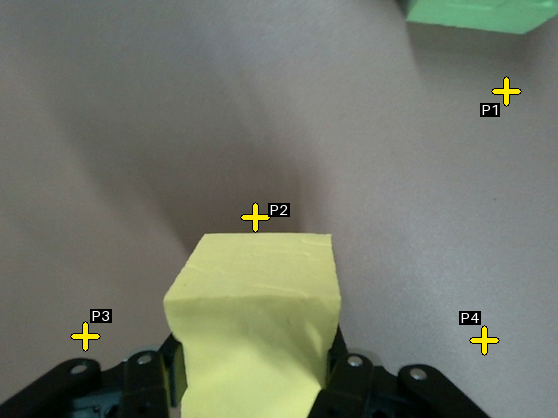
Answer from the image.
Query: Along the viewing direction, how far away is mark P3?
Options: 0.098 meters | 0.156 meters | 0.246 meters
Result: 0.246 meters
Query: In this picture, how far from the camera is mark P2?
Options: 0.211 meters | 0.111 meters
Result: 0.211 meters
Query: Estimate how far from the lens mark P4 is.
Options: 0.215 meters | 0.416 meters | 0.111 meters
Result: 0.215 meters
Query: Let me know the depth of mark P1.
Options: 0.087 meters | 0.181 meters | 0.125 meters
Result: 0.181 meters
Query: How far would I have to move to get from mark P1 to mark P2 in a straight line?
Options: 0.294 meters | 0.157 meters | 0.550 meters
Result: 0.157 meters
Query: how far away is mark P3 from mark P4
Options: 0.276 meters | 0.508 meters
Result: 0.276 meters
